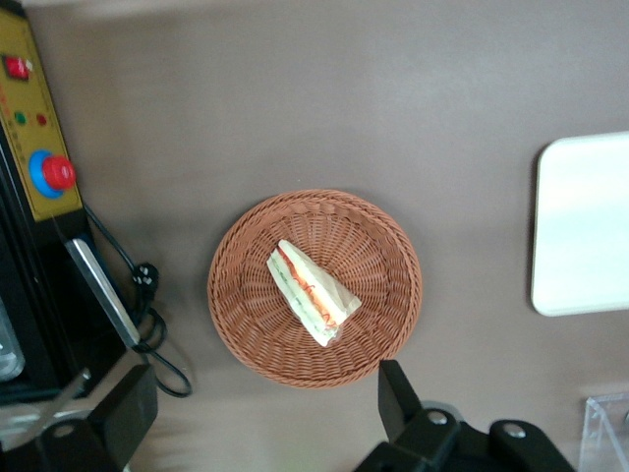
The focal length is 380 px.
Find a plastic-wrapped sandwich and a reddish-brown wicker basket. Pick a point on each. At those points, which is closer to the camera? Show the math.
Plastic-wrapped sandwich: at (321, 304), depth ≈ 46.7 cm
Reddish-brown wicker basket: at (346, 233), depth ≈ 54.0 cm
Depths: 46.7 < 54.0
Answer: plastic-wrapped sandwich
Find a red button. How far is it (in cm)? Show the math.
Location: (57, 169)
Edge pixels: (58, 155), (58, 190)
Apparent size = 190 - 155 = 35 px
Physical size ≈ 4.2 cm
Distance = focal length × physical size / apparent size = 380 × 4.2 / 35 = 45.6 cm
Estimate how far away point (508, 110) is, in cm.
51.6
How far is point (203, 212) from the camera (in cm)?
54.3
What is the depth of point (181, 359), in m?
0.603
